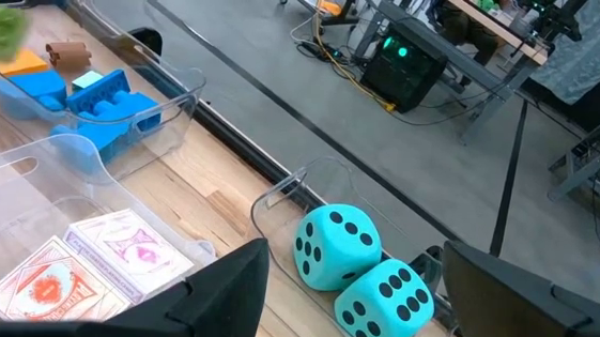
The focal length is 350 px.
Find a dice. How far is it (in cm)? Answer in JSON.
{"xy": [337, 244], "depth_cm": 38.5}
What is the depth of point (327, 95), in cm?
255.8
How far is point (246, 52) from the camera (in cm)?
247.2
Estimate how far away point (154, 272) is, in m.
0.310
